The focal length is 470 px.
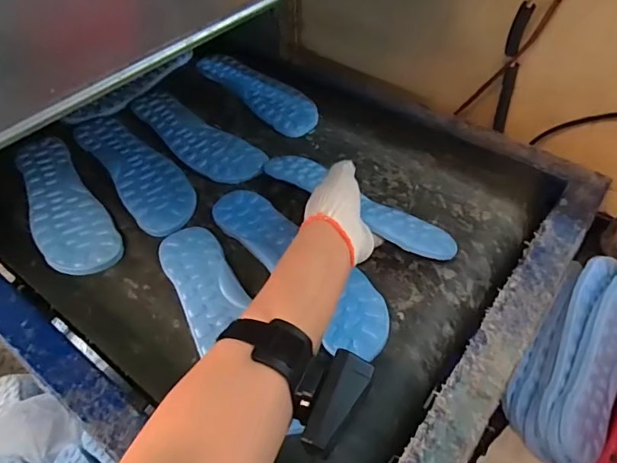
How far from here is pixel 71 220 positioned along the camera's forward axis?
0.56 metres

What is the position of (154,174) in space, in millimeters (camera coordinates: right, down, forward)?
(-201, -75, 613)

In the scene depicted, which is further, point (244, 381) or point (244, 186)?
point (244, 186)

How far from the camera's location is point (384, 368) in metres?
0.44

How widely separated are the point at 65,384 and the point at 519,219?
51.6 cm

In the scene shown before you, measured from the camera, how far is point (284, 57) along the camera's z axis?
773 millimetres

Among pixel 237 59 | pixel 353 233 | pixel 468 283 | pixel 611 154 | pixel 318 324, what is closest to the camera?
pixel 318 324

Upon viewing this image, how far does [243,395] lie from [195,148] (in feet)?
1.40

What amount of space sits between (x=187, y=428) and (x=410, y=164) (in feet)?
1.52

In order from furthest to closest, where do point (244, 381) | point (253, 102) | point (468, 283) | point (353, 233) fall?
point (253, 102), point (468, 283), point (353, 233), point (244, 381)

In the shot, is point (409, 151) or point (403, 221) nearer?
point (403, 221)

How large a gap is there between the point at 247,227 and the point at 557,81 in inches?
16.46

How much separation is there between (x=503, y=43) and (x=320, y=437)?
1.706 feet

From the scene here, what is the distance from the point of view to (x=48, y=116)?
214mm

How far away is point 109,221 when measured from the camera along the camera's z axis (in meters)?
0.56

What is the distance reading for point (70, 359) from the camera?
43.9cm

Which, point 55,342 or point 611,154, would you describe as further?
point 611,154

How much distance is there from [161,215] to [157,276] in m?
0.09

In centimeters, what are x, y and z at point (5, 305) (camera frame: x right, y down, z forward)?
(-31.1, 7.6, 48.3)

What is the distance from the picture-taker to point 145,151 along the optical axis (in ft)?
2.12

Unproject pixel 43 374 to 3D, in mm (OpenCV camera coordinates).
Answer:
(-244, 131, 432)

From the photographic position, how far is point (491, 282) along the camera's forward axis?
0.53m

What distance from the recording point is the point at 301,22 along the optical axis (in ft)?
2.44
